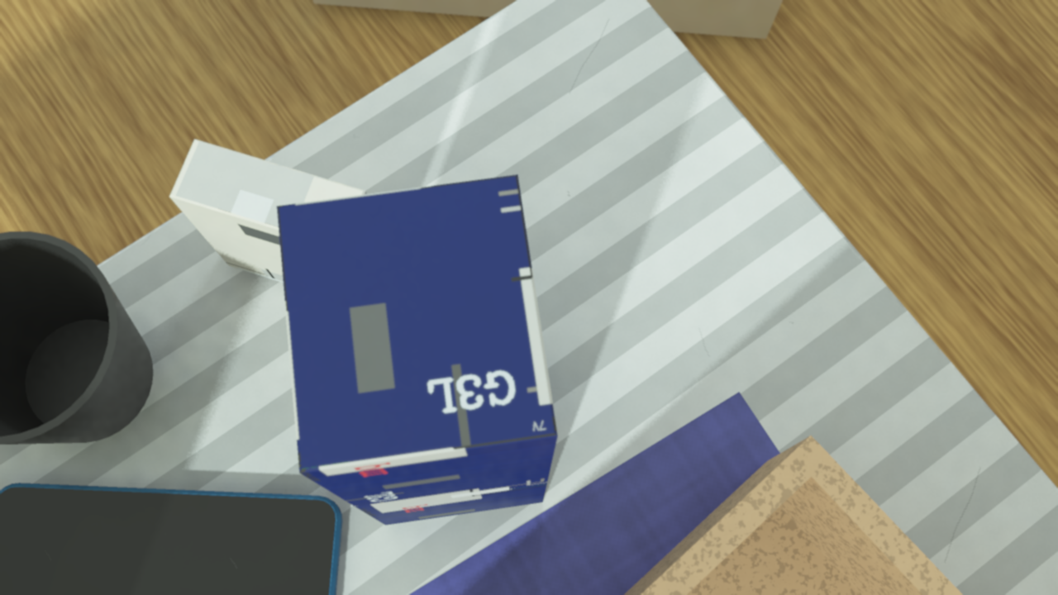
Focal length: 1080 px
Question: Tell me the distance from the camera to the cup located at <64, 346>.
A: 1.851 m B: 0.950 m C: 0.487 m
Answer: C

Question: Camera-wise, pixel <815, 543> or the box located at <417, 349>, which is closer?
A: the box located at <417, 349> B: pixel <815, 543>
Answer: A

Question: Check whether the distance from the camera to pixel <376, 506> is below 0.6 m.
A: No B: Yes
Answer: B

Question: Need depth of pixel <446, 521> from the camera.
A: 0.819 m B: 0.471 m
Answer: B

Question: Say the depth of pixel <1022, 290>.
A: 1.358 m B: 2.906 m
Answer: A

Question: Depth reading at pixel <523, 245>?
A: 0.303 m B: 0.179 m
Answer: A

